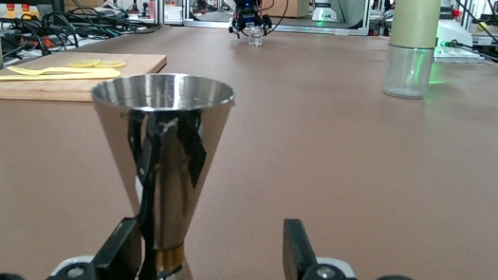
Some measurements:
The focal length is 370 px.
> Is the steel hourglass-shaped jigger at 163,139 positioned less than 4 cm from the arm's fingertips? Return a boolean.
False
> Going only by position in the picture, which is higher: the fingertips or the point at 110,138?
The point at 110,138
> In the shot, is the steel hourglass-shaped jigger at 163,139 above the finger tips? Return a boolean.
True
